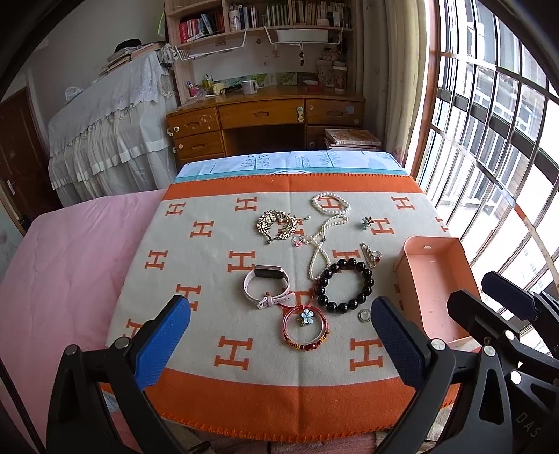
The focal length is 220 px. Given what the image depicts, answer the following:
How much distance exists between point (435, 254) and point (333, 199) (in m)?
0.239

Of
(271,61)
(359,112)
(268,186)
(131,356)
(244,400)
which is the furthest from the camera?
(271,61)

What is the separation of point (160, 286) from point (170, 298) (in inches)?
1.40

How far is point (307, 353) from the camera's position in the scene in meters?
0.242

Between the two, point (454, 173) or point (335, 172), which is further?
point (454, 173)

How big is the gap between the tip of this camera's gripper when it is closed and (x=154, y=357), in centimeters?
8.2

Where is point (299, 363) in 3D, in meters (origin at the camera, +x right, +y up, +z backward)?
(0.027, -0.157, -0.234)

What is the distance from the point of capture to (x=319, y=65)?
3.777ft

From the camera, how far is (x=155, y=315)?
0.287m

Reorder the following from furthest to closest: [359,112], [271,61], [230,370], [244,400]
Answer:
1. [271,61]
2. [359,112]
3. [230,370]
4. [244,400]

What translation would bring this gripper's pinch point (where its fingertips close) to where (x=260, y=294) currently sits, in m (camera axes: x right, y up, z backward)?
(-0.026, -0.049, -0.176)

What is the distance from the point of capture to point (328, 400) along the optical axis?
196 millimetres

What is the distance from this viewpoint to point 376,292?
0.290m

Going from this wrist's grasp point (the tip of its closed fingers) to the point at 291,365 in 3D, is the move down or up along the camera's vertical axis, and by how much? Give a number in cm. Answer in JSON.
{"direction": "down", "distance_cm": 12.4}

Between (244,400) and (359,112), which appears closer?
(244,400)

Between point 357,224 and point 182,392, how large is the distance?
0.399 meters

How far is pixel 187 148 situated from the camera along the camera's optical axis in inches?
47.69

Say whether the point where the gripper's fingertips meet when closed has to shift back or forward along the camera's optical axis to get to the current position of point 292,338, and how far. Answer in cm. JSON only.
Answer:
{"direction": "forward", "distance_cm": 12.7}

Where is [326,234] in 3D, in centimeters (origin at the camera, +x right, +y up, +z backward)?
(8.5, 0.5, -37.5)

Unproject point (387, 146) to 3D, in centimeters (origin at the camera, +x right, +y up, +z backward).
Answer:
(48.3, 40.0, -80.5)

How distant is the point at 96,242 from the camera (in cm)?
59.5

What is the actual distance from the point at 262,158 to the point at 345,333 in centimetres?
50.9

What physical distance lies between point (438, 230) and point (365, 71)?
108.3 centimetres

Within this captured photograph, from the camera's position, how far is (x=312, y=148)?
1203mm

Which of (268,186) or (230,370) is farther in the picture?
(268,186)

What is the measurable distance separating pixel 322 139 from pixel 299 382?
47.88 inches

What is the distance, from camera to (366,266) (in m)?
0.323
